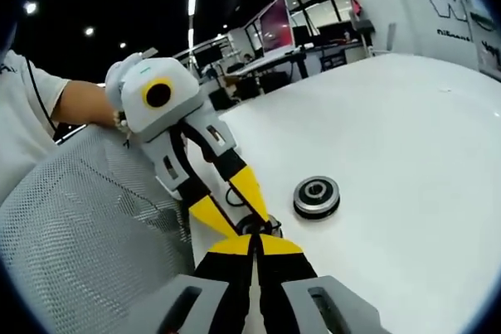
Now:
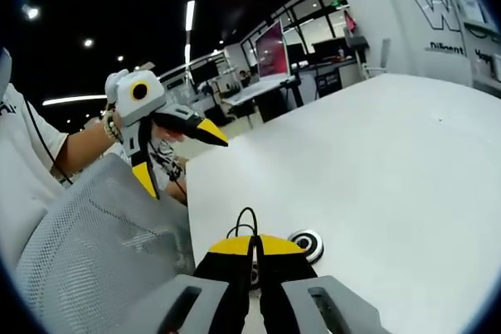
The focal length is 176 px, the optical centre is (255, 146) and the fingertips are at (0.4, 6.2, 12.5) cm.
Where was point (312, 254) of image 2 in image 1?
[327, 202]
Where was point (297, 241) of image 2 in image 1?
[308, 188]
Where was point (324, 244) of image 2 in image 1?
[340, 193]
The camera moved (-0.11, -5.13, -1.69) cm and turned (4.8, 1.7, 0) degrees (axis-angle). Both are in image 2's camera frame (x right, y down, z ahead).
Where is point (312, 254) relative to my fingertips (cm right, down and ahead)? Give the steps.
Match in image 1: (327, 202)
Lens distortion: too large to triangulate
Estimated depth ~ 14.7 cm
Right of the camera ~ 5.8 cm
Down from the camera ~ 11.0 cm
Offset = (right, down, depth) - fingertips = (5.8, 11.0, 14.7) - (0.4, 6.2, 12.5) = (5.4, 4.8, 2.2) cm
Between the fingers? no
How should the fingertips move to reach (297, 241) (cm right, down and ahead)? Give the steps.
Match in image 1: (308, 188)
Lens distortion: too large to triangulate
Estimated depth ~ 16.5 cm
Right of the camera ~ 4.5 cm
Down from the camera ~ 10.2 cm
Offset = (right, down, depth) - fingertips = (4.5, 10.2, 16.5) - (0.4, 6.2, 12.5) = (4.1, 4.0, 4.0) cm
Between the fingers? no
